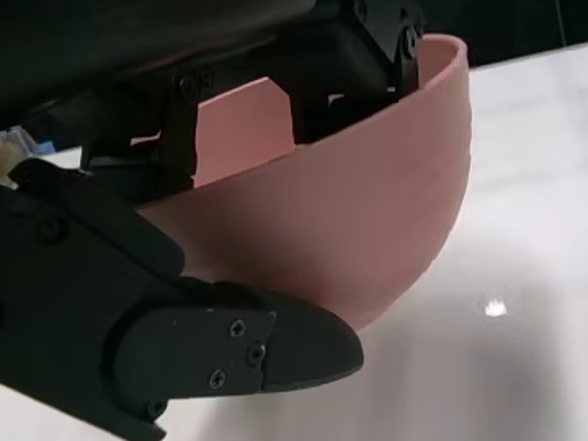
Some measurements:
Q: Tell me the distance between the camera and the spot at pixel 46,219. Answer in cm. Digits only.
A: 8.9
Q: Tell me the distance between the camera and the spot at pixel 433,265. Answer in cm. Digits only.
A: 26.7
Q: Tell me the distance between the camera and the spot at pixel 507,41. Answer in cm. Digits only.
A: 65.3
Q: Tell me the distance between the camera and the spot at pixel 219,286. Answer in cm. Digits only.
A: 11.3
